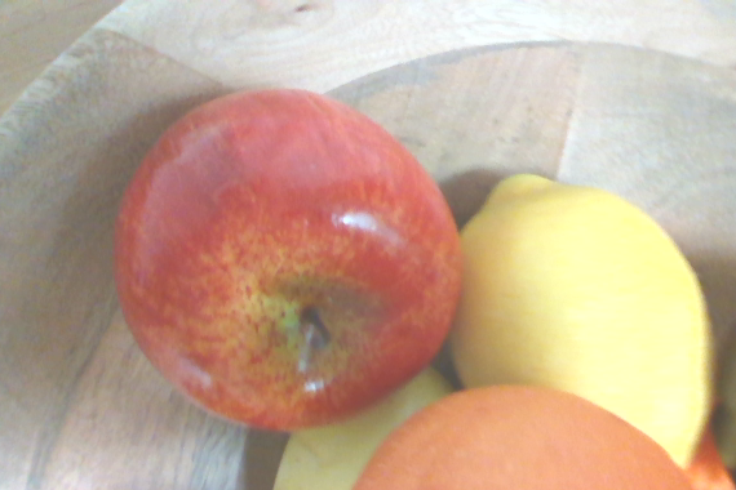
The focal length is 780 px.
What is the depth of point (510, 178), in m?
0.216
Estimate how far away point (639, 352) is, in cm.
17.9
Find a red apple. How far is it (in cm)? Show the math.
Position in the image: (289, 245)
Endpoints: (174, 124), (389, 391)
Span in the image = sqrt((389 - 174)^2 + (391 - 124)^2) = 343 px
True span ≈ 7.4 cm
Depth = focal length * true span / span in the image = 780 * 7.4 / 343 = 16.8 cm
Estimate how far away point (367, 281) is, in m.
0.163
